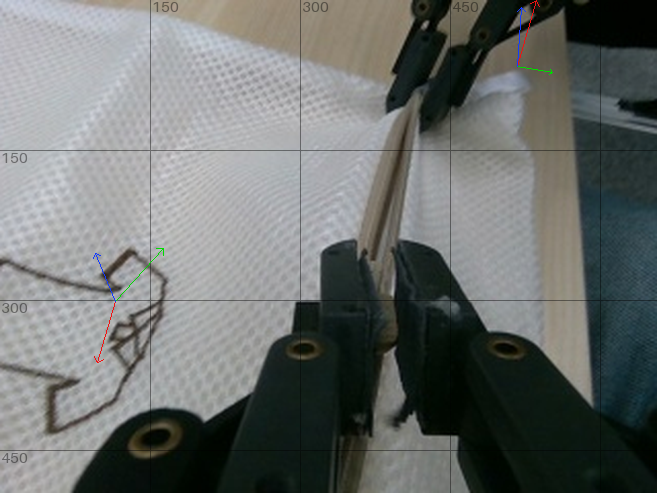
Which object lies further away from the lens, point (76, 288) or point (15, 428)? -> Point (76, 288)
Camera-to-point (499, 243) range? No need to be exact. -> 0.17 m
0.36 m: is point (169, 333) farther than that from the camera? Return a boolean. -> False
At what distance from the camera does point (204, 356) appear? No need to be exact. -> 0.14 m
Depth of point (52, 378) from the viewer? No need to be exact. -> 0.14 m
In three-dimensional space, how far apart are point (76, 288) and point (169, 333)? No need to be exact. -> 0.04 m
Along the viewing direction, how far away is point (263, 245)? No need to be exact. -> 0.16 m
